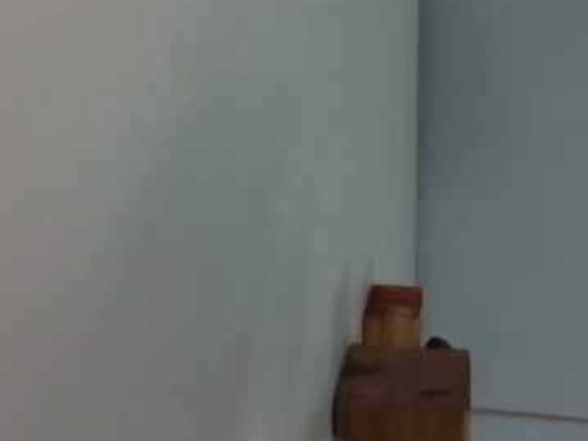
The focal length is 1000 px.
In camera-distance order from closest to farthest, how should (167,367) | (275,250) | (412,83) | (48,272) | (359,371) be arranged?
(48,272) → (167,367) → (275,250) → (359,371) → (412,83)

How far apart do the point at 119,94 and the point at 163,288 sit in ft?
0.072

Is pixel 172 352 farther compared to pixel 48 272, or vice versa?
pixel 172 352

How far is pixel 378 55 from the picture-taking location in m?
0.288

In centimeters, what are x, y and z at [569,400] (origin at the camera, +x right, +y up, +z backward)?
(16.5, -10.8, -60.2)

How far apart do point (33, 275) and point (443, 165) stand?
479mm

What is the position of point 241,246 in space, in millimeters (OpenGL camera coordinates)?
(-7, -3, -125)

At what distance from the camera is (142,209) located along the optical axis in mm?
86

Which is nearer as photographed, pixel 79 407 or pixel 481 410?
pixel 79 407

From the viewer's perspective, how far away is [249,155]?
0.126 m

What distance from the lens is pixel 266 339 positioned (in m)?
0.143

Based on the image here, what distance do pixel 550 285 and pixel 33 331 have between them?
0.522 meters

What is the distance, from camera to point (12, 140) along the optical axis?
6.2 cm

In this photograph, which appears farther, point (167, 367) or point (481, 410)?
point (481, 410)

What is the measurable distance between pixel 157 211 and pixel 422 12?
1.379 ft

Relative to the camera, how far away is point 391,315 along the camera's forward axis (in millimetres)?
272

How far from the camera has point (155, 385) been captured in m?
0.093

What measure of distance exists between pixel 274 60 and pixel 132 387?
64 millimetres

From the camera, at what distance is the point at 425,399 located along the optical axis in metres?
0.215

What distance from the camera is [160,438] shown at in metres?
0.096

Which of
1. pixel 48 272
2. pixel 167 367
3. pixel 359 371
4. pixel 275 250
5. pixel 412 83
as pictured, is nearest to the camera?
pixel 48 272

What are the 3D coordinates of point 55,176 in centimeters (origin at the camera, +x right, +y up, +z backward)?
(-1.6, 0.3, -6.8)
